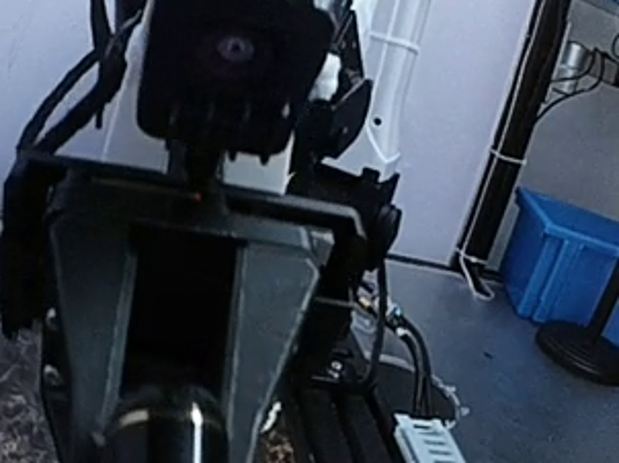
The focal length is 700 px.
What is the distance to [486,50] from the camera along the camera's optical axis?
767mm

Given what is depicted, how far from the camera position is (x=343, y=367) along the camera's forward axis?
1.719 feet

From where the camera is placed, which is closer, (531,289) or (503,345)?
(503,345)

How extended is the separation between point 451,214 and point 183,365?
672 millimetres

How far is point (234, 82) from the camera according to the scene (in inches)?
5.88

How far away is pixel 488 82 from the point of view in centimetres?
78.2

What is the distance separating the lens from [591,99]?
101.8 centimetres

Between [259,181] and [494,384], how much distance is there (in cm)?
45.1

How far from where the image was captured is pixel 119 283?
0.159m

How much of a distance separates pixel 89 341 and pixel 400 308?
564mm

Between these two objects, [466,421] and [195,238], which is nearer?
[195,238]

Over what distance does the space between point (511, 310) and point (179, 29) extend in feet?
2.324

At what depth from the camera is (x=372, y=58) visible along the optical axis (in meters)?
0.477

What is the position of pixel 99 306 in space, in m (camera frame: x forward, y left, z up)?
(0.153, 0.047, -0.017)

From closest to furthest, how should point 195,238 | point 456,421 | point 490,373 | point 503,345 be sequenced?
point 195,238
point 456,421
point 490,373
point 503,345

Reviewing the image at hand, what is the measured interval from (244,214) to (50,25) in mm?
564

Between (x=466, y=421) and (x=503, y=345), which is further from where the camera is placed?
(x=503, y=345)

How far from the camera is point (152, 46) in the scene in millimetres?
141

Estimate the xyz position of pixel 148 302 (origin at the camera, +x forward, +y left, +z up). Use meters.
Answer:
(0.193, 0.045, -0.020)

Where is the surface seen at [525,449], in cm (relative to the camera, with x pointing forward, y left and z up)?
(50.9, -17.1, -16.2)

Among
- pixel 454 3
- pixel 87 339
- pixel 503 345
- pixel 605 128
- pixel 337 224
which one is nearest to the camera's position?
pixel 87 339

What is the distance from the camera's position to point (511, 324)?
74.4 cm
